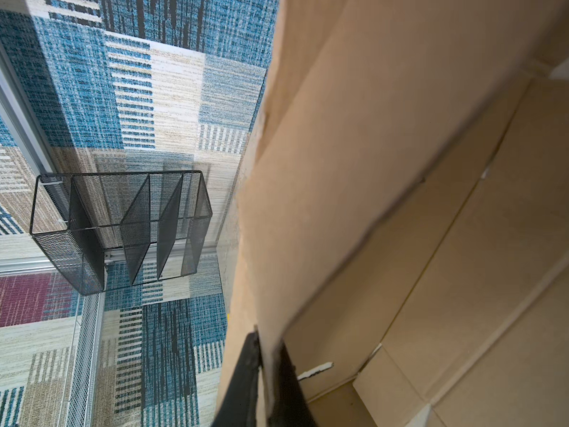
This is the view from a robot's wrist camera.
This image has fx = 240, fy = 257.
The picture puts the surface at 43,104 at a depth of 36.5 centimeters.
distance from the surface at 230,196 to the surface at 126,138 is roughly 28.9 centimeters
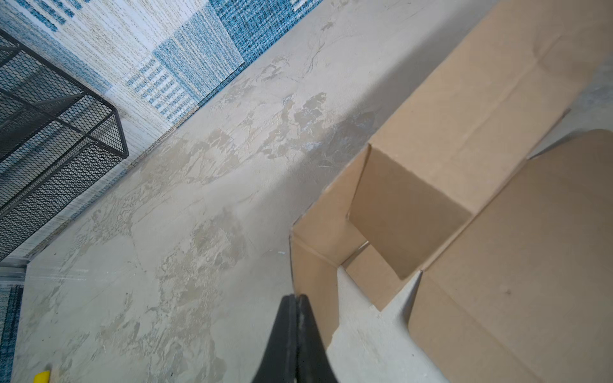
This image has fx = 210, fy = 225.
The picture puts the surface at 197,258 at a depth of 29.4 centimeters.
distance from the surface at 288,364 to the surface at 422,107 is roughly 12.2 centimeters
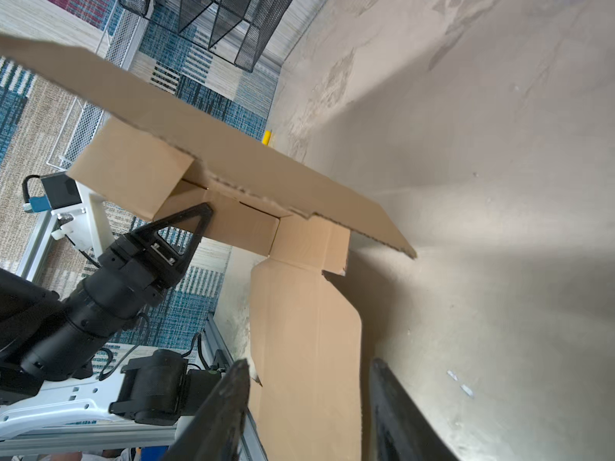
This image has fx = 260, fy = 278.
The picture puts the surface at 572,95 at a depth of 13.2 centimeters.
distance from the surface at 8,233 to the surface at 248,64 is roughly 64.3 centimeters
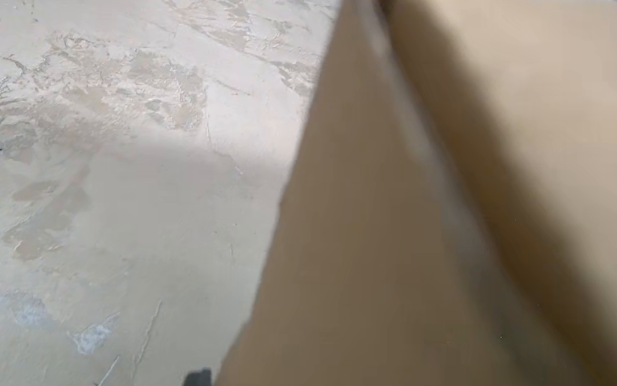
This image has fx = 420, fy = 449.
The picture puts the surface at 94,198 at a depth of 26.9 centimeters.
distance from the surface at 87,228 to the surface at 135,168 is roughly 5.8 centimeters
